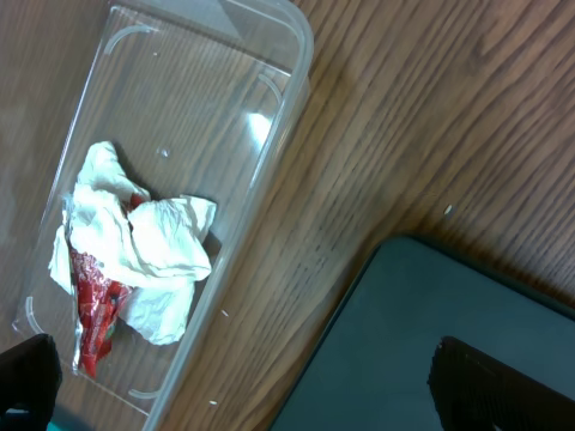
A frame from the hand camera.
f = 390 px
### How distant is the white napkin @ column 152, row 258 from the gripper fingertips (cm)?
That's about 17.6 centimetres.

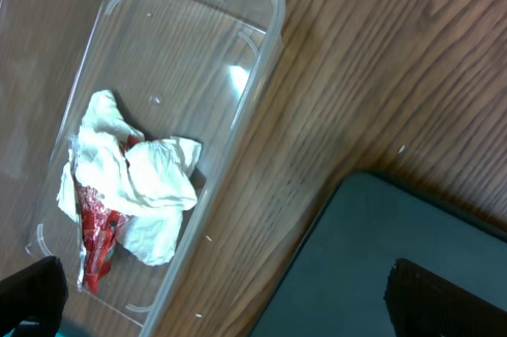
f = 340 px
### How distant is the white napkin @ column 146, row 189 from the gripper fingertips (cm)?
That's about 17.6 centimetres.

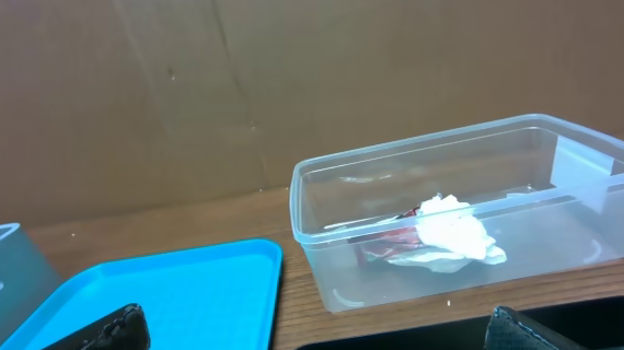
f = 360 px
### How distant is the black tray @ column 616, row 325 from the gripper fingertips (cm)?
That's about 27.3 centimetres.

